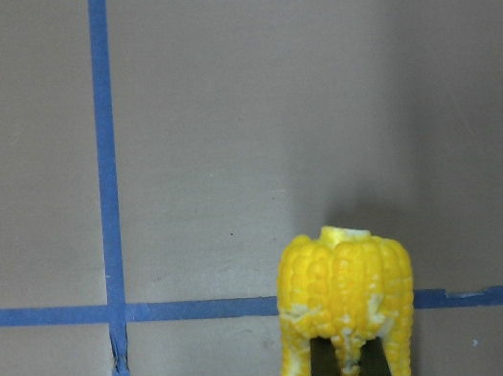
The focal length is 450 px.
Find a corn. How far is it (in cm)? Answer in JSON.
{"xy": [344, 282], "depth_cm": 15.1}
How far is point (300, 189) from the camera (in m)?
0.23
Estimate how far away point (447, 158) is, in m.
0.23
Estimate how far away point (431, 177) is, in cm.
23.2
